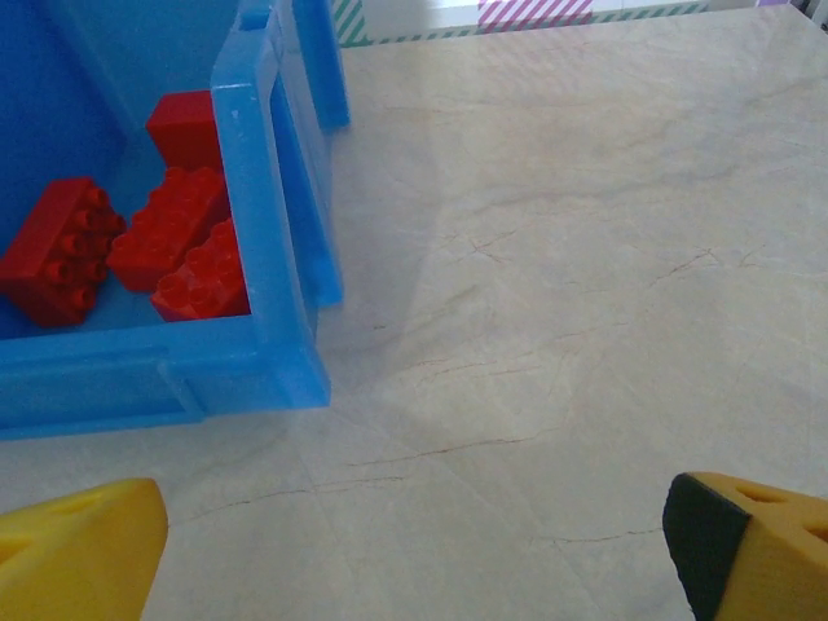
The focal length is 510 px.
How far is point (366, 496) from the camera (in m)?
0.165
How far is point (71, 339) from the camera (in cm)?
14.4
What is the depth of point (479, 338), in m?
0.200
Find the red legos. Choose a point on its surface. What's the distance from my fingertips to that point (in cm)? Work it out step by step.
Where the fingertips would meet: pixel (416, 503), depth ≈ 9.3 cm
Red legos: pixel (123, 243), depth ≈ 21.9 cm
Ahead = object depth − fingertip depth = 21.9 − 9.3 = 12.6 cm
Right of the fingertips ≈ -12.5 cm
Down from the fingertips ≈ -6.5 cm
Total distance = √(ahead² + right² + down²) = √(12.6² + (-12.5)² + (-6.5)²) = 18.9 cm
